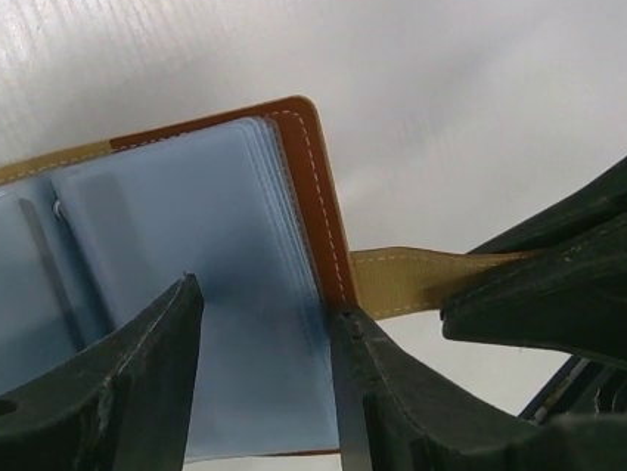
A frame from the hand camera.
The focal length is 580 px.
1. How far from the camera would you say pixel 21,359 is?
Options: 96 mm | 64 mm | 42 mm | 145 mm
145 mm
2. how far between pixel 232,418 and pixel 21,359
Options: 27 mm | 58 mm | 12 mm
58 mm
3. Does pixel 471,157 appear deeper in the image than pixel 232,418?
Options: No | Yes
Yes
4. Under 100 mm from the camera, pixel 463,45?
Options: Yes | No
No
